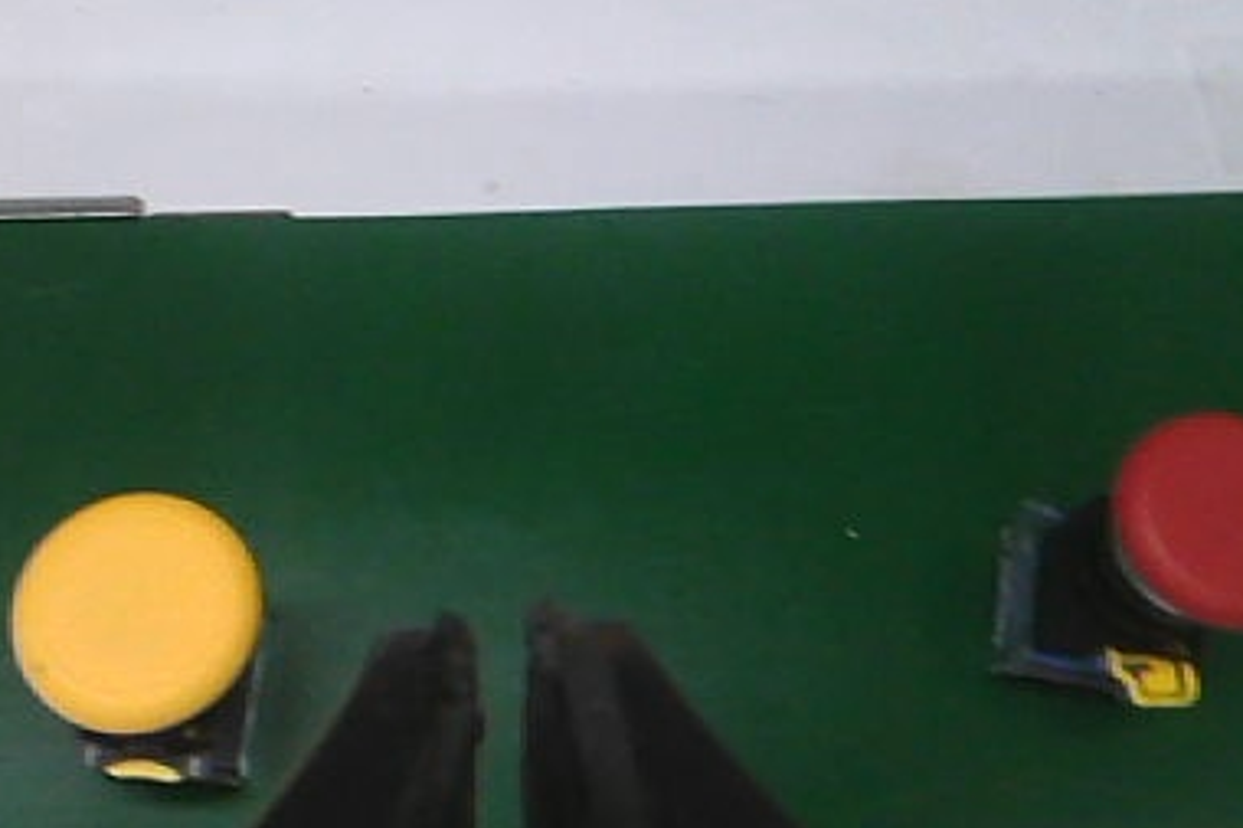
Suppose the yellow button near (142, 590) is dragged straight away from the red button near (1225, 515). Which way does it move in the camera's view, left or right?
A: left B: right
A
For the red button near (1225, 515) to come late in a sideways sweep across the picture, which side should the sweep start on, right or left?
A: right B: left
B
